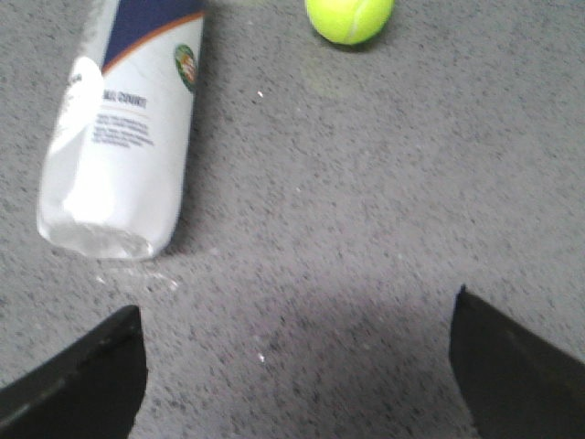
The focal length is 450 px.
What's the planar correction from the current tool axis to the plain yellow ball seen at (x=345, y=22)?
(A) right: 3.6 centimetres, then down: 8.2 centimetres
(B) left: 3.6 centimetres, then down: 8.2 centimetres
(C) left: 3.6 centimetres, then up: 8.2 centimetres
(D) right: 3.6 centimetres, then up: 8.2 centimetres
(D) right: 3.6 centimetres, then up: 8.2 centimetres

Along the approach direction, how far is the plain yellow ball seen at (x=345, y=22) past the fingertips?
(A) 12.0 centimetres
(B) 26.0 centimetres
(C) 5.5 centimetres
(B) 26.0 centimetres

